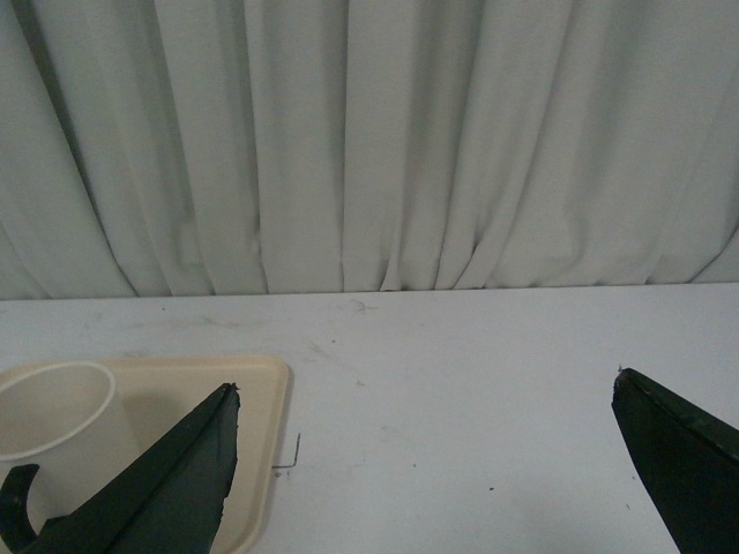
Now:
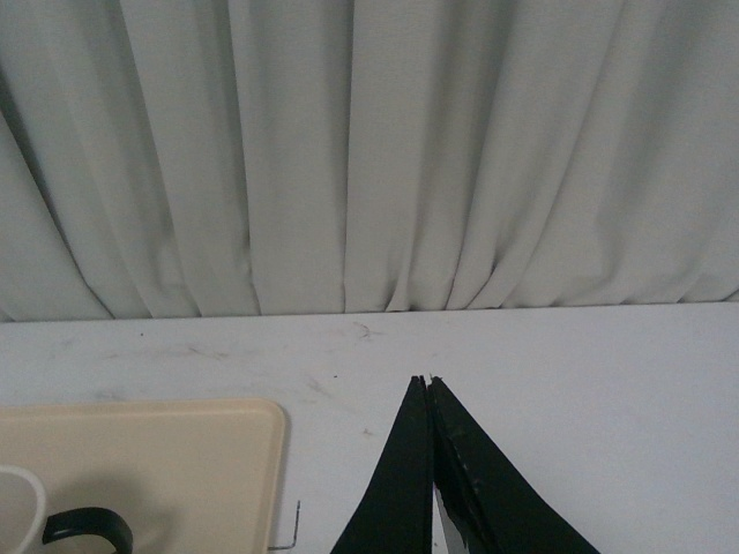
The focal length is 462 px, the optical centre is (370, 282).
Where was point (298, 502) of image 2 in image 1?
[298, 434]
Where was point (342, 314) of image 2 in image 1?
[341, 293]
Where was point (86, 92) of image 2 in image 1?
[127, 93]
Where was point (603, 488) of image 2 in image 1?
[562, 426]
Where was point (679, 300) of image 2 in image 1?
[646, 282]
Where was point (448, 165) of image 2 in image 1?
[431, 156]
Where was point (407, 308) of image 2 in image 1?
[399, 288]
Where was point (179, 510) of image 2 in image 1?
hidden
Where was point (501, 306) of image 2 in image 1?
[484, 286]
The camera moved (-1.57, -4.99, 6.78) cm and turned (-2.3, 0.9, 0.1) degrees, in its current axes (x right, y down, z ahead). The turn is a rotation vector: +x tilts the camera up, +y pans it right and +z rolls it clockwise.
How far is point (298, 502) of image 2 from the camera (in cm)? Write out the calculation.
Same point in image 1: (298, 434)
Lens distortion: small
Without the rotation = (298, 434) rotated by (2.3, -0.9, -0.1) degrees = (292, 414)
Disparity in y = 414 − 502 = -88 px
Pixels from centre = 414 − 282 = 132 px
Depth = (focal length × move down − pixels from centre × move ahead) ÷ disparity = (462 × (-4.99) − 132 × 6.78) ÷ (-88) = (-2305.38 − 894.96) ÷ (-88) = -3200.34 ÷ (-88) = 36.4 cm
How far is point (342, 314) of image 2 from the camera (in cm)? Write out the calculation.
Same point in image 1: (341, 293)
Lens distortion: small
Without the rotation = (341, 293) rotated by (2.3, -0.9, -0.1) degrees = (334, 275)
Disparity in y = 275 − 314 = -39 px
Pixels from centre = 275 − 282 = -7 px
Depth = (focal length × move down − pixels from centre × move ahead) ÷ disparity = (462 × (-4.99) − (-7) × 6.78) ÷ (-39) = (-2305.38 − (-47.46)) ÷ (-39) = -2257.92 ÷ (-39) = 57.9 cm
